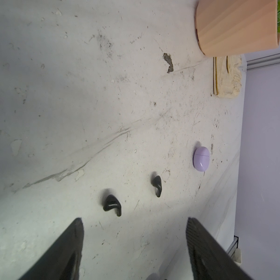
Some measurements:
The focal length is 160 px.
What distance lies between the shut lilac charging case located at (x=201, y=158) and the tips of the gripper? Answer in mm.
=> 260 mm
